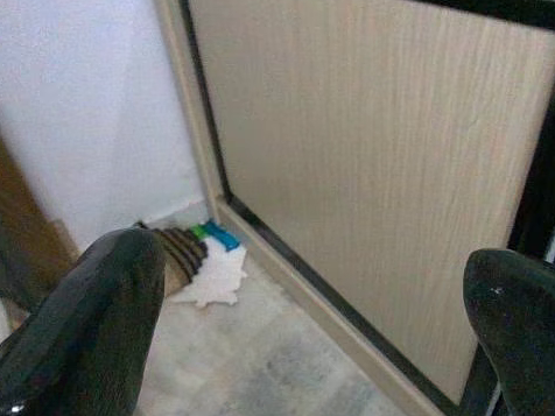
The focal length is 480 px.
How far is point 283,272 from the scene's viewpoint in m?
1.056

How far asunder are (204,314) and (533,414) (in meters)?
1.026

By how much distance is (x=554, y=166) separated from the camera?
41.6 cm

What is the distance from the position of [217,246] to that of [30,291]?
0.525 metres

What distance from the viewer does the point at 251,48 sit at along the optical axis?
2.628 feet

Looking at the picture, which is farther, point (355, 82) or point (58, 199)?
point (58, 199)

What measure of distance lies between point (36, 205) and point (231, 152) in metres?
0.432

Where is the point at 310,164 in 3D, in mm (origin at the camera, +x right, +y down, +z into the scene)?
(55, -71, 792)

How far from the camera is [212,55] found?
3.092 ft

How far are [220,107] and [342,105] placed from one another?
0.431 m

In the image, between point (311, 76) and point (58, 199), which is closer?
point (311, 76)

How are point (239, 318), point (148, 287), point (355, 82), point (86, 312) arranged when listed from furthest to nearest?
point (239, 318) > point (355, 82) > point (148, 287) > point (86, 312)

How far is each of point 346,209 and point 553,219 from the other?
34.2cm

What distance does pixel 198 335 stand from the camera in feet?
3.336

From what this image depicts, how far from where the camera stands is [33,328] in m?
0.065

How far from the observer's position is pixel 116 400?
0.244ft

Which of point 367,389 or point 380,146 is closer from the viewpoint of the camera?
point 380,146

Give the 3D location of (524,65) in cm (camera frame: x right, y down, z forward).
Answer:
(21.0, -12.1, 40.6)

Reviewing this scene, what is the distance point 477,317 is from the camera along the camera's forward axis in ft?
0.312

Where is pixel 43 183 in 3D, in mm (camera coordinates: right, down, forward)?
(-502, -52, 1034)

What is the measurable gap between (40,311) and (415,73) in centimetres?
50.6

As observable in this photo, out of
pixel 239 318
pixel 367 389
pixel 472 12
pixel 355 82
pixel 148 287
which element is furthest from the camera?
pixel 239 318

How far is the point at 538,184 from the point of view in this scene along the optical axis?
0.435m
